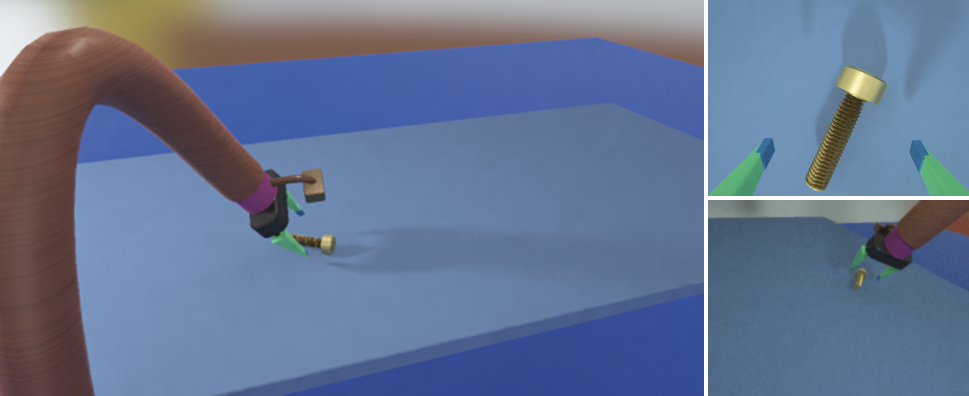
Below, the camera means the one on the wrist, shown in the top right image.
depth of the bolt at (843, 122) Approx. 13.3 centimetres
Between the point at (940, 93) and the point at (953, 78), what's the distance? Approx. 1.5 centimetres
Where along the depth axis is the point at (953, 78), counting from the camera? Approx. 13.0 centimetres
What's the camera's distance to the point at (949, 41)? Approx. 13.3 centimetres
